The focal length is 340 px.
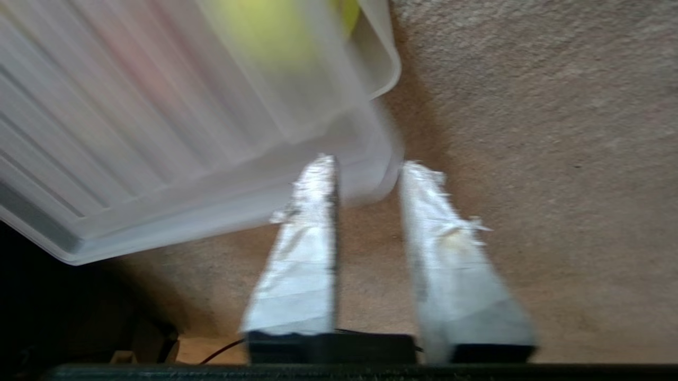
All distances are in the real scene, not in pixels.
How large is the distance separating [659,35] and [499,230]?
6.94 inches

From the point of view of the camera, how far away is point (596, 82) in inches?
7.39

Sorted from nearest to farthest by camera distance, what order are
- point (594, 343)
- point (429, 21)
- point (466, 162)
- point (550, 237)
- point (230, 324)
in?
point (429, 21) < point (466, 162) < point (550, 237) < point (594, 343) < point (230, 324)

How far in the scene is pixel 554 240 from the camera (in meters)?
0.301

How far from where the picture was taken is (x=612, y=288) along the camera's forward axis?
13.57 inches

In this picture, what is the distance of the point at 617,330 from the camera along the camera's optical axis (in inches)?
16.28

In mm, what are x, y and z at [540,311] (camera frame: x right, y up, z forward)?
(242, -144, 407)

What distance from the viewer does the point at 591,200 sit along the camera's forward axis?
25.6cm

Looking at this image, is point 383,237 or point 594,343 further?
point 594,343

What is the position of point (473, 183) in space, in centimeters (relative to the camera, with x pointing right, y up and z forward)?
(10.2, 0.7, 26.1)

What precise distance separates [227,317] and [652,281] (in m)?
0.597

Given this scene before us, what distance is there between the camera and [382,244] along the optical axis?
0.345m

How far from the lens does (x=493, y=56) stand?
7.33 inches

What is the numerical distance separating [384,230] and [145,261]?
36.3 centimetres

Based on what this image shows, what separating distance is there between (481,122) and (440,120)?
1.00 inches

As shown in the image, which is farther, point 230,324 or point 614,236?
point 230,324

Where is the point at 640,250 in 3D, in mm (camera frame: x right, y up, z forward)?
(262, -50, 293)

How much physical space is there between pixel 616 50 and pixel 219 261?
0.434 meters

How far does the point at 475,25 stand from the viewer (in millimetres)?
176

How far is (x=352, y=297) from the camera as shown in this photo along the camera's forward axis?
0.451 metres

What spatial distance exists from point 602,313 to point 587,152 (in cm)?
26.8

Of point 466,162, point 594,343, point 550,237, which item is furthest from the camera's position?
point 594,343

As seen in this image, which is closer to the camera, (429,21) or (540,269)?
(429,21)
